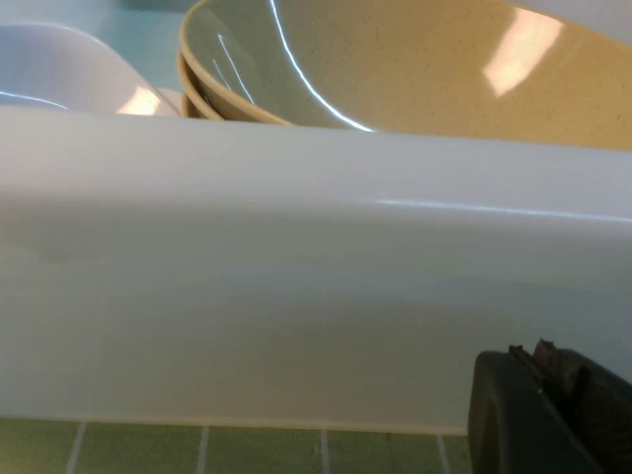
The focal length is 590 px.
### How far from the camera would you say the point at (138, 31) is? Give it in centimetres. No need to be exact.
Its depth is about 53 cm.

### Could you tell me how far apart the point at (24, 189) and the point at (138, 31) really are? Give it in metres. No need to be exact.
Just about 0.45 m.

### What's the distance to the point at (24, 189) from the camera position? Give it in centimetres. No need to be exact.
13 cm.

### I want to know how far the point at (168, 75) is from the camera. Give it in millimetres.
It's about 477 mm away.

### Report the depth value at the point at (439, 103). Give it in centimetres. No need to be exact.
Around 35 cm.

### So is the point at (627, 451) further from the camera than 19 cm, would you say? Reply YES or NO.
NO

